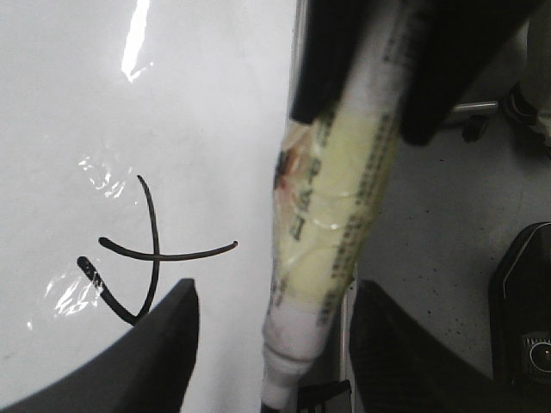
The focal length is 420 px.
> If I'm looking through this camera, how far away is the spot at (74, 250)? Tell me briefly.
Measured from the camera, the spot at (74, 250) is 20cm away.
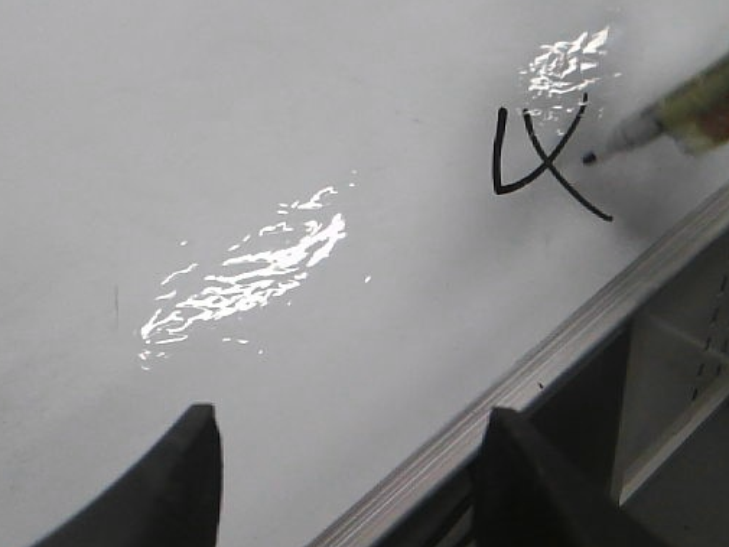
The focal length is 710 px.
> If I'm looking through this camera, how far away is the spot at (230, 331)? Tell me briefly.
Measured from the camera, the spot at (230, 331) is 29cm away.
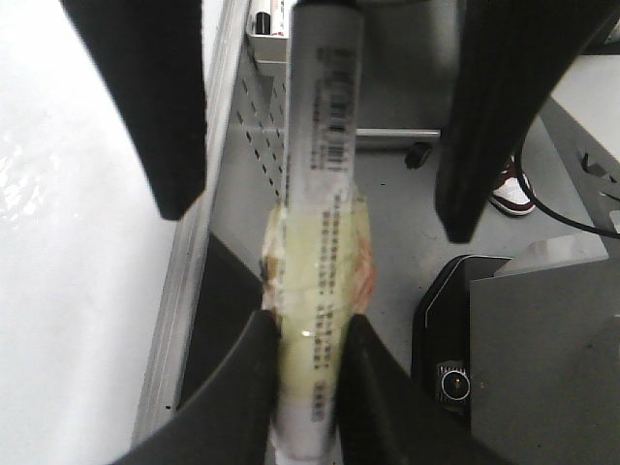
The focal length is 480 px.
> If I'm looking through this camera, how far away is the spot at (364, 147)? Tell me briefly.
Measured from the camera, the spot at (364, 147) is 125cm away.
